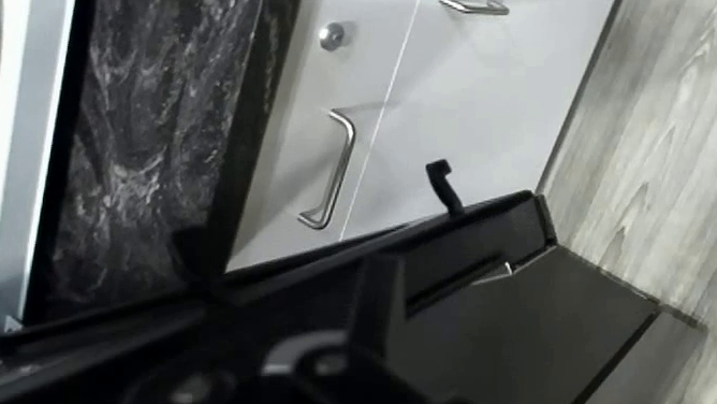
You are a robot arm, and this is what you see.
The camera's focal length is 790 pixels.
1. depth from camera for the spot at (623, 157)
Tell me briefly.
Around 125 centimeters.
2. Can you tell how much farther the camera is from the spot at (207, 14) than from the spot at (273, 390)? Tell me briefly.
Looks like 44 centimeters.
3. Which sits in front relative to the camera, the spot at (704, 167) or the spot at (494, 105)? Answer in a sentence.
The spot at (494, 105) is nearer.
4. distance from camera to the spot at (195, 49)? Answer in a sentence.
I'd say 57 centimeters.
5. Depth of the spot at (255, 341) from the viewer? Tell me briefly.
Maybe 24 centimeters.
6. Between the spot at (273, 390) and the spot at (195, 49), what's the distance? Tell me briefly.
Around 48 centimeters.
